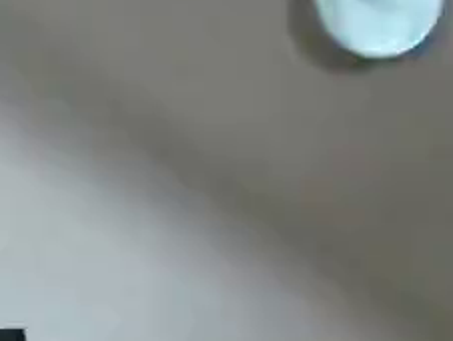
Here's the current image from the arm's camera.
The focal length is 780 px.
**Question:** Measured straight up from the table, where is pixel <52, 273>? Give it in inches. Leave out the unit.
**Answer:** 0

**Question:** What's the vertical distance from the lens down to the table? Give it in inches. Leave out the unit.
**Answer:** 19

